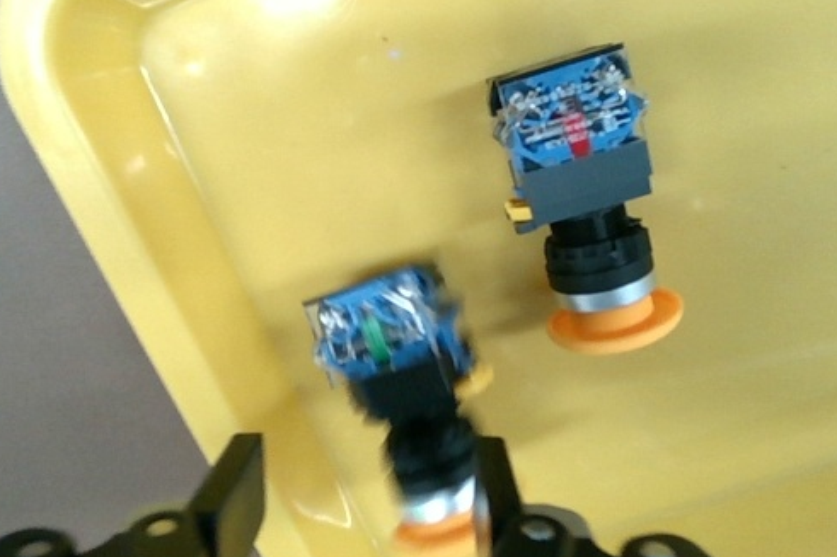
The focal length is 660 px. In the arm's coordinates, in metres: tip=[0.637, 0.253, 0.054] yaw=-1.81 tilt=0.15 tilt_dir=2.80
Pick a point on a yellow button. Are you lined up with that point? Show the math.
Yellow button: pixel (396, 372)
Where the gripper would land: (377, 416)
Offset right in the picture: about 0.006 m
Offset up in the picture: about 0.014 m
Picture right, in the arm's axes = (cos(yaw), sin(yaw)) = (cos(-1.81), sin(-1.81)) = (-0.237, -0.972)
Picture up, in the arm's axes = (-sin(yaw), cos(yaw)) = (0.972, -0.237)
Move = offset right * picture right + offset up * picture up = 0.006 * (-0.237, -0.972) + 0.014 * (0.972, -0.237) = (0.012, -0.009) m
Goal = tip + move = (0.637, 0.253) + (0.012, -0.009) = (0.649, 0.244) m
Length of the move = sqrt(0.012^2 + (-0.009)^2) = 0.015 m
Lined up (within 0.02 m)? 0.015 < 0.02, so yes
